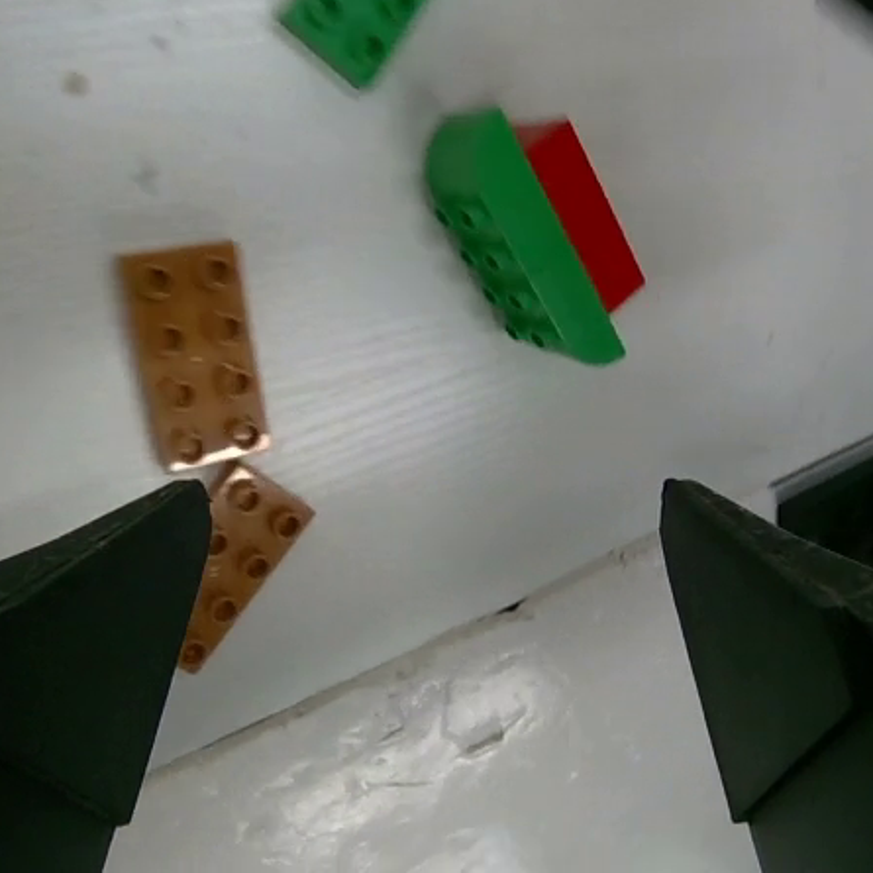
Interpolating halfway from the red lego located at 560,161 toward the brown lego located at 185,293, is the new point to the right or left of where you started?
left
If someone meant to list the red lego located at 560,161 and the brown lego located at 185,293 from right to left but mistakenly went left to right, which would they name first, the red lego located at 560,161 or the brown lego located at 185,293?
the brown lego
